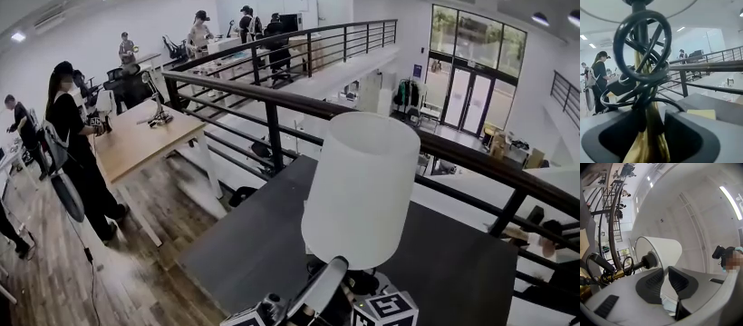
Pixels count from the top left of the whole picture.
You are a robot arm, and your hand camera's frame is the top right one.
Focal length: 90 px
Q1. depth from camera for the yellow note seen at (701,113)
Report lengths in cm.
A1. ~50.7 centimetres

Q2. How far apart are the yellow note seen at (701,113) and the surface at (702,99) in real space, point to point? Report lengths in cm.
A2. ~26.6 centimetres

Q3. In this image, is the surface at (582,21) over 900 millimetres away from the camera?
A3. yes

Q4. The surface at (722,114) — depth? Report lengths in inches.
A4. ~19.7 inches

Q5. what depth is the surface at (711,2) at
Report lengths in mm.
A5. ~2845 millimetres

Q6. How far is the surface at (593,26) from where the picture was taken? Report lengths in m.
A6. ~1.587 metres

